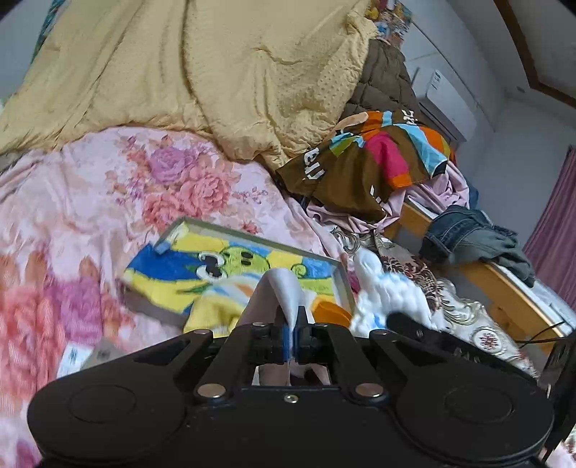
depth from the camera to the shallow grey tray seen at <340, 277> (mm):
558
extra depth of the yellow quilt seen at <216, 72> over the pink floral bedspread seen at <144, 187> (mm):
195
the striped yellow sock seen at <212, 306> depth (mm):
306
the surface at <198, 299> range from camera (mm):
306
